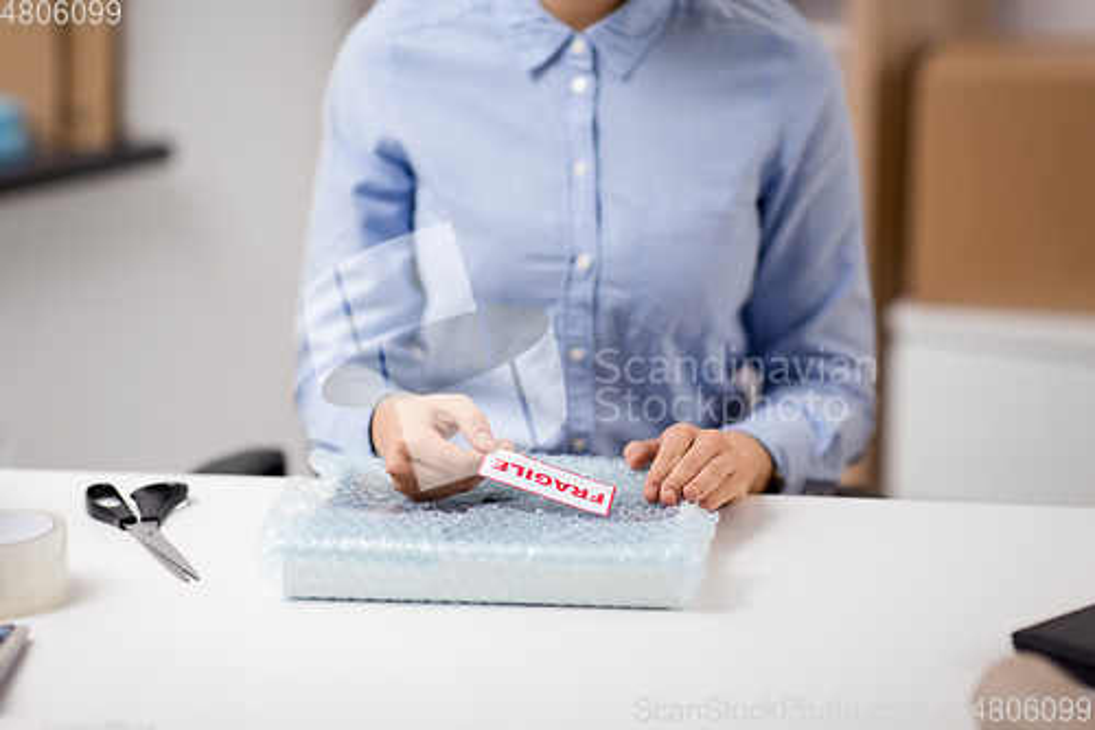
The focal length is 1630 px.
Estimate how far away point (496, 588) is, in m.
1.151
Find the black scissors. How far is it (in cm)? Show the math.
Position in the image: (147, 520)
Edge pixels: (93, 485), (198, 577)
Apparent span = sqrt((198 - 93)^2 + (577 - 485)^2) = 140 px
True span: about 11.0 cm
Depth = focal length * true span / apparent span = 1630 * 11.0 / 140 = 128.1 cm
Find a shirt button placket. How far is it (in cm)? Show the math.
Position in the image: (581, 235)
Edge pixels: (581, 38), (581, 450)
Apparent span = 450 - 38 = 412 px
True span: about 36.4 cm
Depth = focal length * true span / apparent span = 1630 * 36.4 / 412 = 144.0 cm
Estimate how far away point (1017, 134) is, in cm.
214.0
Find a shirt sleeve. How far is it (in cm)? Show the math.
Position in the image: (811, 283)
Edge pixels: (811, 38), (815, 489)
Apparent span = sqrt((815 - 811)^2 + (489 - 38)^2) = 451 px
True span: about 41.0 cm
Depth = focal length * true span / apparent span = 1630 * 41.0 / 451 = 148.2 cm
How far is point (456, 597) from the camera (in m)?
1.155
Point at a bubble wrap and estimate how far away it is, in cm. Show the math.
Position in the image: (480, 540)
Edge pixels: (261, 531), (704, 549)
Apparent span = sqrt((704 - 261)^2 + (549 - 531)^2) = 443 px
True span: about 31.4 cm
Depth = focal length * true span / apparent span = 1630 * 31.4 / 443 = 115.5 cm
